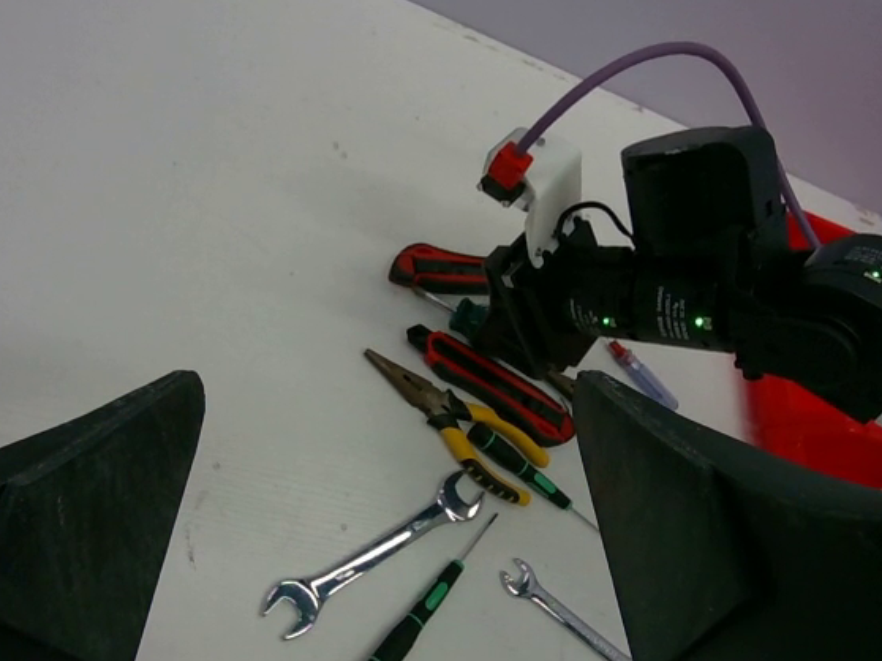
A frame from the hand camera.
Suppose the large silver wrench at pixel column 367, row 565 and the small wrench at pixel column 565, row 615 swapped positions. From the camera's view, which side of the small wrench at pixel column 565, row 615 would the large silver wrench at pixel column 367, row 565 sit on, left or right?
right

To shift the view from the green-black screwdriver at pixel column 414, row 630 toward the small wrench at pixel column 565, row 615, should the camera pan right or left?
right

